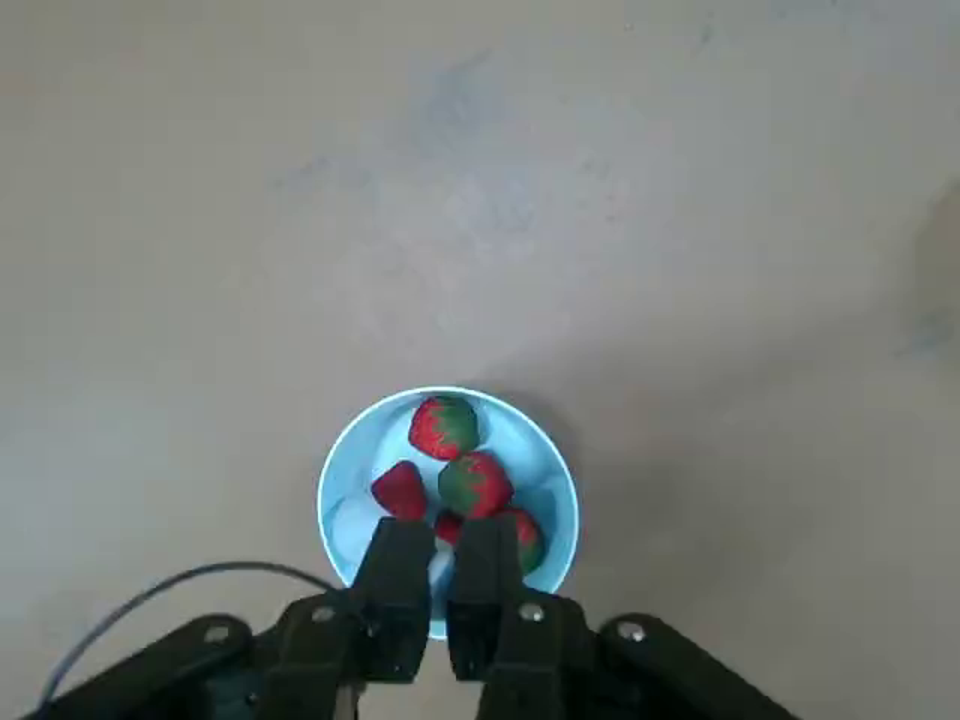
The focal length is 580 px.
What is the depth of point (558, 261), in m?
0.294
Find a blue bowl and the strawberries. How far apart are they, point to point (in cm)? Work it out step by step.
Blue bowl: pixel (341, 476), depth ~ 27.6 cm
Strawberries: pixel (446, 426), depth ~ 26.8 cm
Offset across the image ~ 5.6 cm
Depth offset = 27.6 - 26.8 = 0.8 cm
Total distance = sqrt(offset across the image**2 + depth offset**2) = sqrt(5.6**2 + 0.8**2) = 5.7 cm
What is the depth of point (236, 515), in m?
0.322
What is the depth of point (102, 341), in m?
0.320
